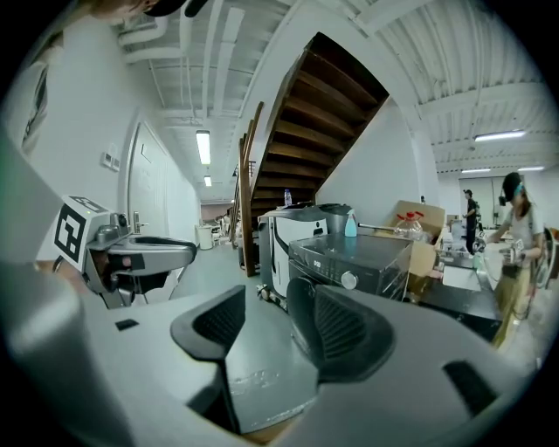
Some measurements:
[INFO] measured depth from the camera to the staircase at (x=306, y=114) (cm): 118.7
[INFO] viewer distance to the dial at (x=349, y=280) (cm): 42.1
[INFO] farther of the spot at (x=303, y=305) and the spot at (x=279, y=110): spot at (x=279, y=110)
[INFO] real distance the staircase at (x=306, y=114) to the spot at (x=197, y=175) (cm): 375.1
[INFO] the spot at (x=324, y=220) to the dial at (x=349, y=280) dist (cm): 91.7
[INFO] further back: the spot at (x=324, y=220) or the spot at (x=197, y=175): spot at (x=197, y=175)
